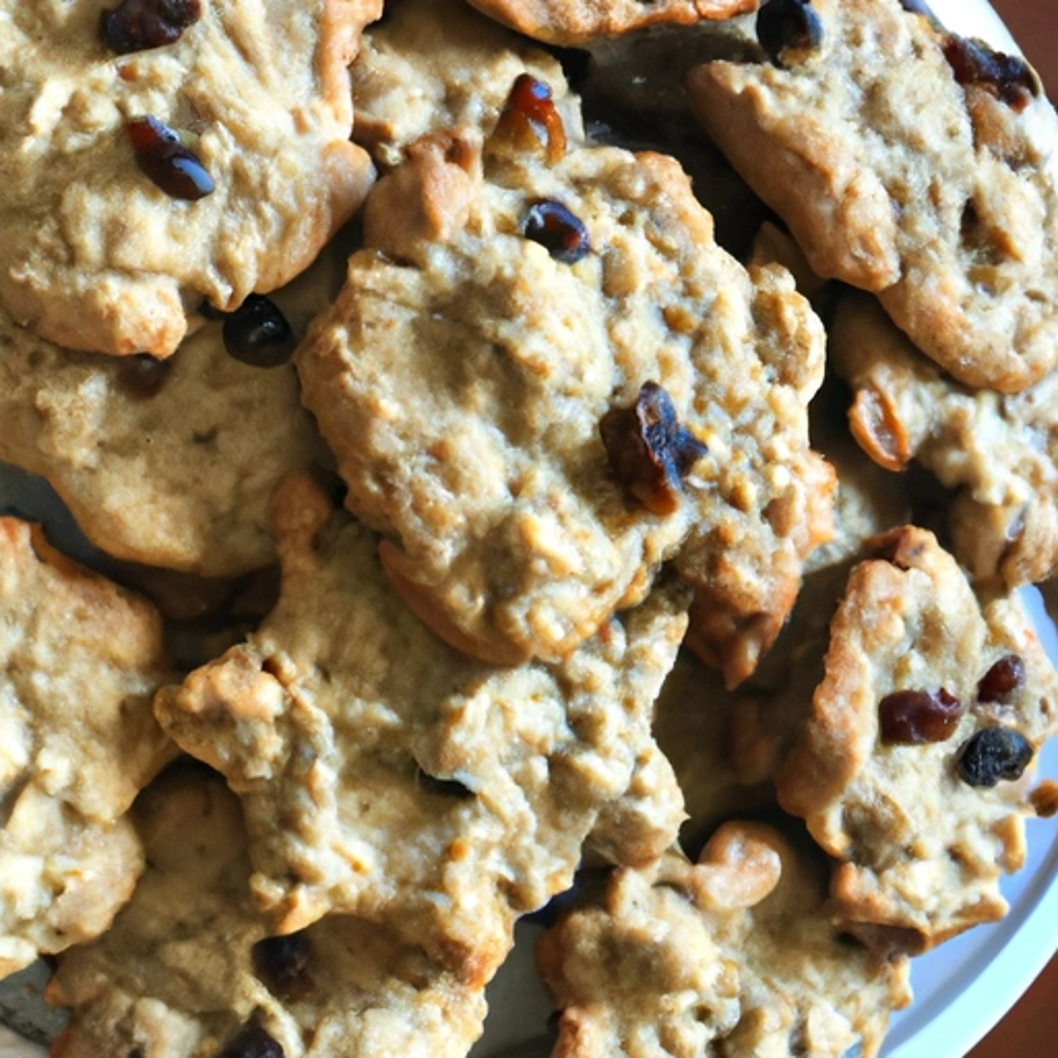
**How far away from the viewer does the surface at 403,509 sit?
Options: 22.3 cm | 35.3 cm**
22.3 cm

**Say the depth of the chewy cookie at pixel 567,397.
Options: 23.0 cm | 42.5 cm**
23.0 cm

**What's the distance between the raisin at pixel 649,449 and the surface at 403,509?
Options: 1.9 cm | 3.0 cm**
3.0 cm

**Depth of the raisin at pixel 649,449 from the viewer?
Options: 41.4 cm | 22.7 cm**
22.7 cm

